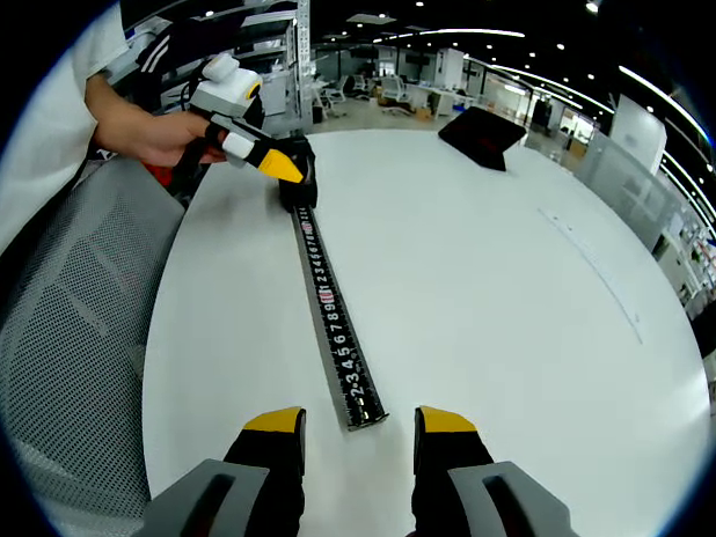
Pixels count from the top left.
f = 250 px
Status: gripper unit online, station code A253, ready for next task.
Prompt: Along the viewing direction, how far away is the spot @ (367, 418) in centimeters?
Response: 12.7

Prompt: What's the depth of point (331, 494) in this frame in centimeters?
Response: 10.2

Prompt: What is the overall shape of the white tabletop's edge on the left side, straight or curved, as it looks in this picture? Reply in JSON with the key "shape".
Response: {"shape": "curved"}

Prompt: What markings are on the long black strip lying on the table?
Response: It has white numbers and tick marks along it, with some red marks at intervals.

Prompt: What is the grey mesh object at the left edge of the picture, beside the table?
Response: Part of a mesh chair

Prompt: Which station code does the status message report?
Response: The status message reports station code A253.

Prompt: Point (556, 237) is less than 70cm from camera, true? Answer yes or no.
Response: yes

Prompt: Is point (553, 320) farther from the camera than point (360, 419), or is it the other way around?
Response: point (553, 320)

